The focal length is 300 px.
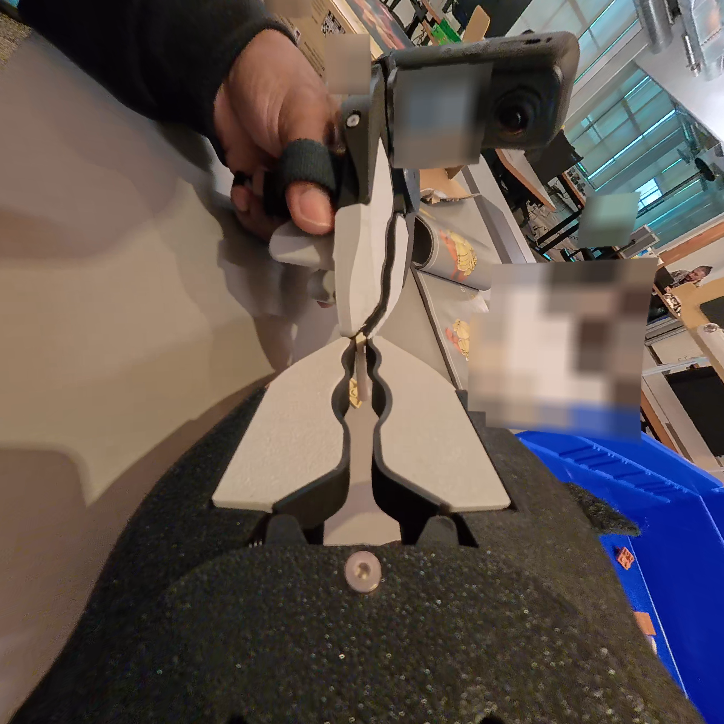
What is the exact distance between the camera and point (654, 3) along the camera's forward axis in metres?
4.45

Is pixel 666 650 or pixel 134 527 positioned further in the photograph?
pixel 666 650

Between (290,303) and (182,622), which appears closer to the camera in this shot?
(182,622)

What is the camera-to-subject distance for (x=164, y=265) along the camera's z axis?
172mm

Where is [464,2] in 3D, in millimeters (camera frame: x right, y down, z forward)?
(1339, -4698, 3973)

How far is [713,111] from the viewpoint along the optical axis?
180.95 inches

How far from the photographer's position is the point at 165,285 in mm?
168

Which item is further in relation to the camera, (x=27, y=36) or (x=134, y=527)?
(x=27, y=36)

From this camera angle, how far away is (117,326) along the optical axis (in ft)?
0.48

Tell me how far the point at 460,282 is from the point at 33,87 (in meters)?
0.37

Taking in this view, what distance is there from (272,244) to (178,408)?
3.67 inches

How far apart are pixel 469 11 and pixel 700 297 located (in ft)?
18.88

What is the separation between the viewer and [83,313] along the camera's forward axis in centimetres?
14.0

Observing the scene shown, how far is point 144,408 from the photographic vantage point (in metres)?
0.14

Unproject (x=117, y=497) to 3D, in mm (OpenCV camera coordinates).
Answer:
(-96, 53, 119)

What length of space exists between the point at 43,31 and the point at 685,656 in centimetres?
71.1

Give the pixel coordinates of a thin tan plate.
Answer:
[361, 370]

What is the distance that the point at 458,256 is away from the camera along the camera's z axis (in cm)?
33.7

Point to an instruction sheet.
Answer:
(458, 337)
